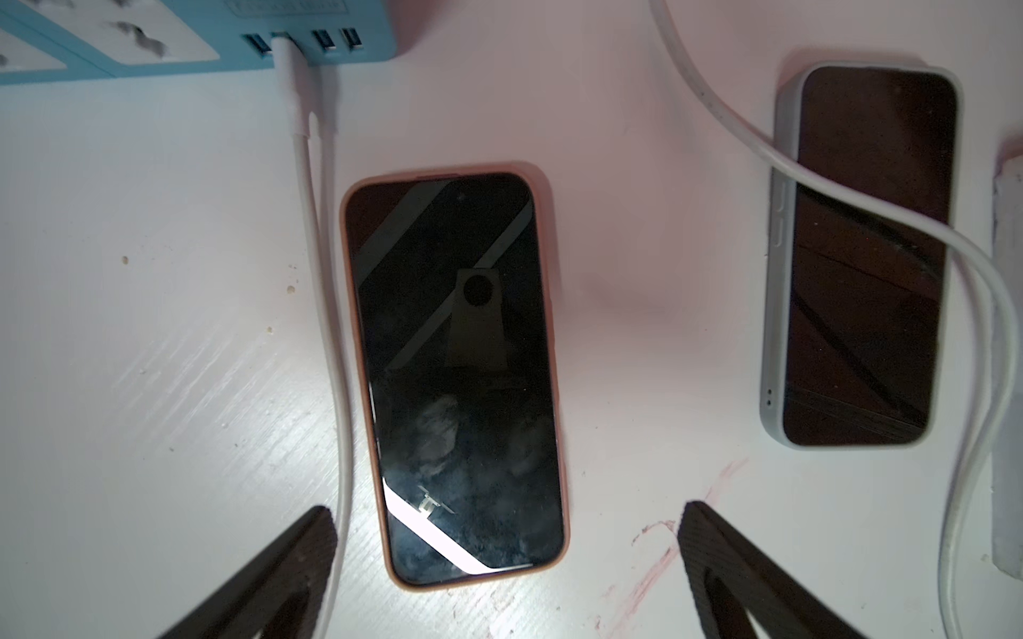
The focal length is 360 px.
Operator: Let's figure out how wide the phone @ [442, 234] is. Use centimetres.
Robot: Around 7.2 cm, I'd say.
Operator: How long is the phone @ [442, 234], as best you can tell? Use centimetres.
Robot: I'd put the phone @ [442, 234] at 14.8 cm.
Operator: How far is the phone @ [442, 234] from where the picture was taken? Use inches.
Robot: Its depth is about 5.3 in.
